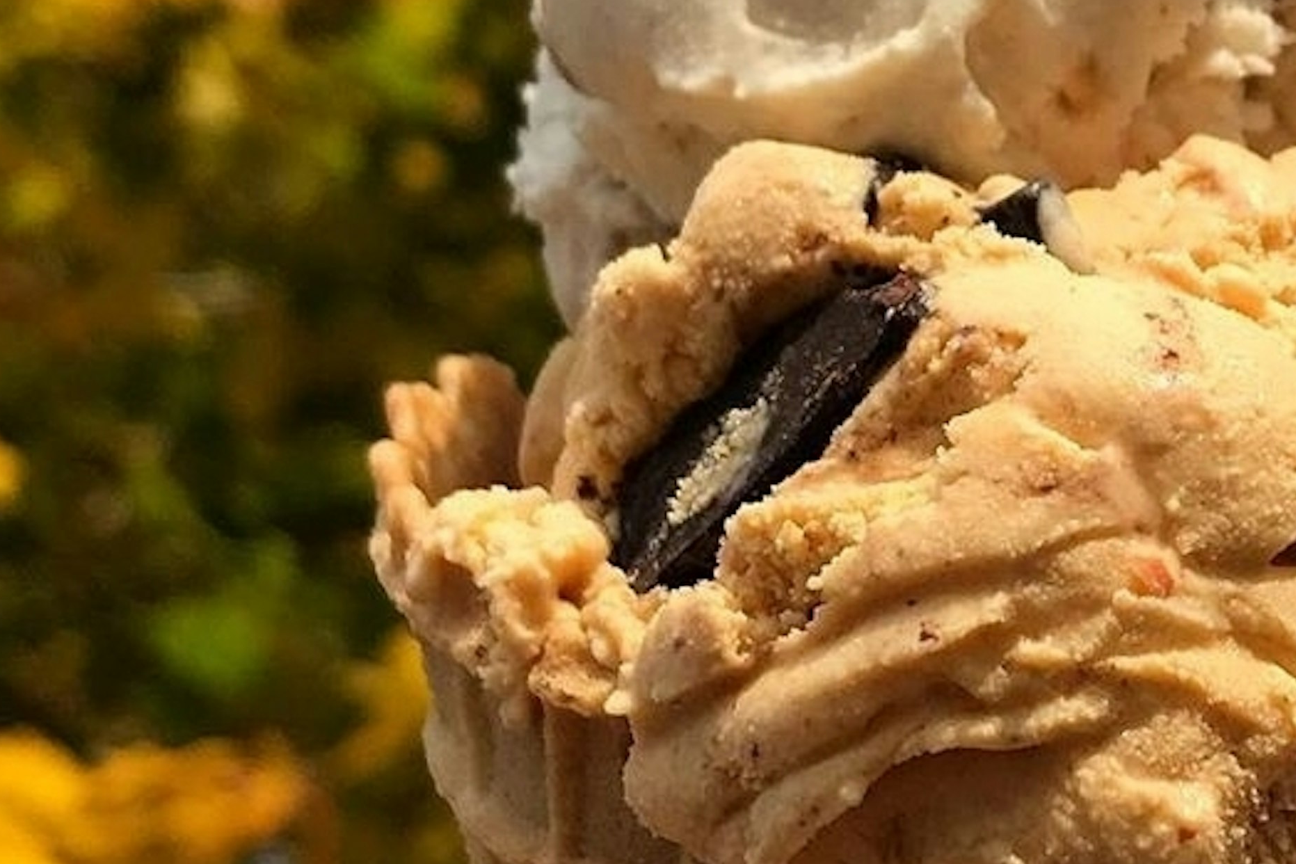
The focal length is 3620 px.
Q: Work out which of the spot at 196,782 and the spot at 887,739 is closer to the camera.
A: the spot at 887,739
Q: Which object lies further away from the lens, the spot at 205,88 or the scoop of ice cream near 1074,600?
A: the spot at 205,88
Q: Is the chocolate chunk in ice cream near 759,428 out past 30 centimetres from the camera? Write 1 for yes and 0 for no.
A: 0
